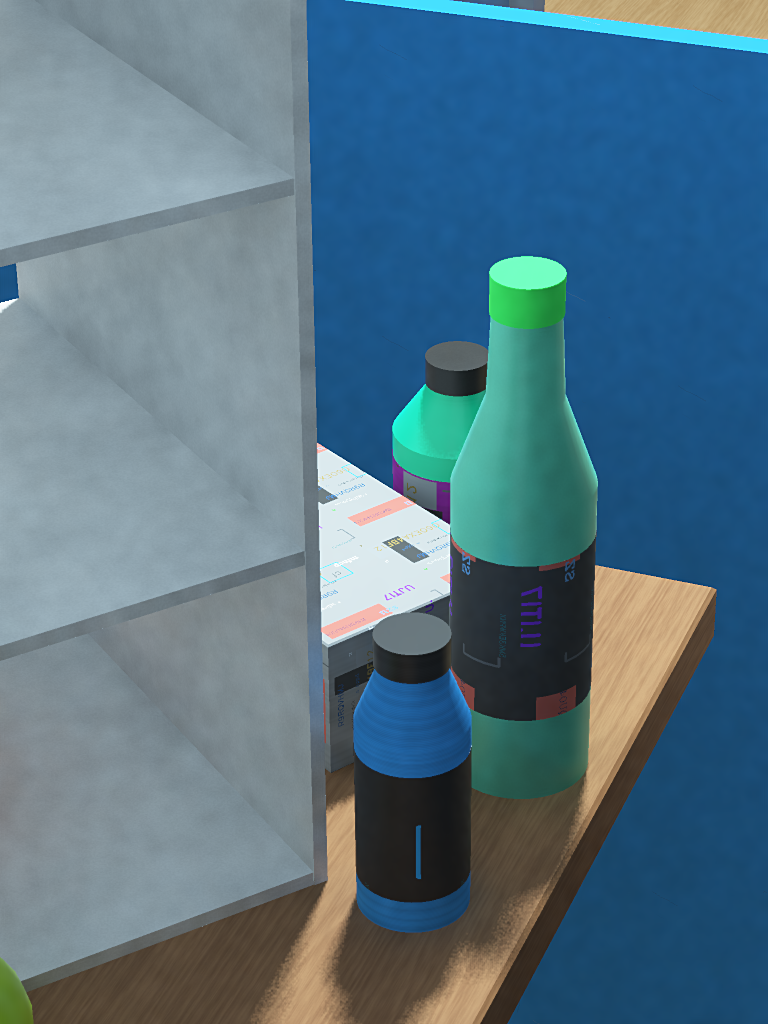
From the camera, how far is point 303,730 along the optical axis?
107.7cm

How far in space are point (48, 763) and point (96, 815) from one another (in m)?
0.045

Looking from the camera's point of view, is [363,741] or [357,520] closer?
[363,741]

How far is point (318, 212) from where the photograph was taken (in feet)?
5.286

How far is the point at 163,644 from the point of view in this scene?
1.183 metres

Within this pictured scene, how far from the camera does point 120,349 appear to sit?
113.6cm

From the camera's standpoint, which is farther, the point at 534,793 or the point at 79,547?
the point at 534,793

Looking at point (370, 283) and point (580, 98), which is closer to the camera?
point (580, 98)

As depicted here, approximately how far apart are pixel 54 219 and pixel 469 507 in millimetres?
246

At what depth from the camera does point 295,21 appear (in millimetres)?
926

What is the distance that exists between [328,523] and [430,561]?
0.056 metres

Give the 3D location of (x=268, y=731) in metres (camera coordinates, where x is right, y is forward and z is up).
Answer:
(-0.047, 1.108, -0.089)

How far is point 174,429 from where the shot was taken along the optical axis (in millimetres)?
1108

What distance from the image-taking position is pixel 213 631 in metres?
1.130

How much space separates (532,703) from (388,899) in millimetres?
110

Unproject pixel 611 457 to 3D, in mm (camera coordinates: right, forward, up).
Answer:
(134, 1617, 32)

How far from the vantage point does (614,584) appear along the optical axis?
1.308 meters
